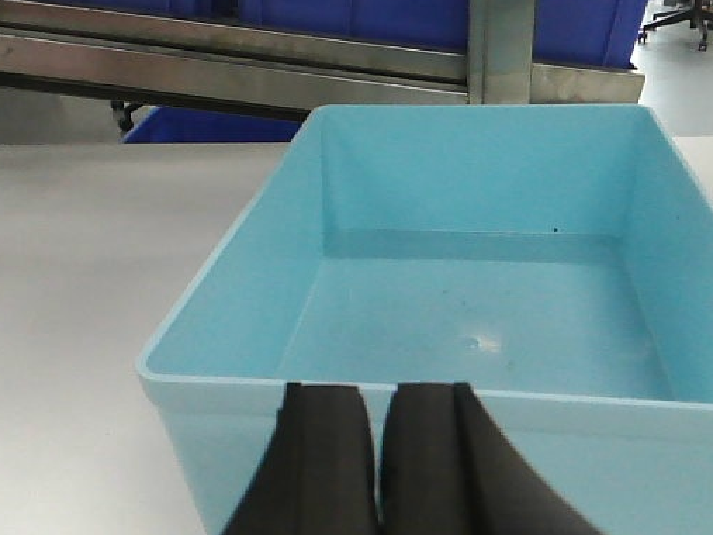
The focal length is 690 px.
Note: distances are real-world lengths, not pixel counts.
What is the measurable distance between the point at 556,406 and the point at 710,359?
137 mm

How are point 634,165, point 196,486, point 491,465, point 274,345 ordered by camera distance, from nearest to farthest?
point 491,465 < point 196,486 < point 274,345 < point 634,165

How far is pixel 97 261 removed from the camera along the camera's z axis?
0.536m

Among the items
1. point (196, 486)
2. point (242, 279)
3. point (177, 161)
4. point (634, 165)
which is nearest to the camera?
point (196, 486)

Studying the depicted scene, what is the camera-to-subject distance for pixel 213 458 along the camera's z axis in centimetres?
26.5

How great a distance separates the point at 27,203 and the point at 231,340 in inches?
15.22

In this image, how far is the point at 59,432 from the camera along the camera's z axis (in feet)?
1.236

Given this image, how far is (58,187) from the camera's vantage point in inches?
25.75

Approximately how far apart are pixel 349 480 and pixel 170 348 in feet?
0.645

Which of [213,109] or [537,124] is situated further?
[213,109]

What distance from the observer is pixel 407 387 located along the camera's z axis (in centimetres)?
10.6

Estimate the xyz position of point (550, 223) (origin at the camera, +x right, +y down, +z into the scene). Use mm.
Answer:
(146, -33, 521)

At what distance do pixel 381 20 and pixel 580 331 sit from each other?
43.0cm

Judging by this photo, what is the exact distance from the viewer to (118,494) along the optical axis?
0.341 meters

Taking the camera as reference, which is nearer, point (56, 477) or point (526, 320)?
point (56, 477)

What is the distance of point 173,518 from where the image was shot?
0.326m

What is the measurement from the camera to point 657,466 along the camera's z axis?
236 mm

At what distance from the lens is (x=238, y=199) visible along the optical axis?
24.17 inches

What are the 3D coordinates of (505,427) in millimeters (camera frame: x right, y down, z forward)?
(50, 54, 235)

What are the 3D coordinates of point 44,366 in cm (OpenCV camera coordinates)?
(-18.4, 5.8, 42.7)

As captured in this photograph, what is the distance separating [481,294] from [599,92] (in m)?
0.342

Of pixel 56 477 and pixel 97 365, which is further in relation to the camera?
pixel 97 365

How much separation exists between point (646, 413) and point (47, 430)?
0.301 metres
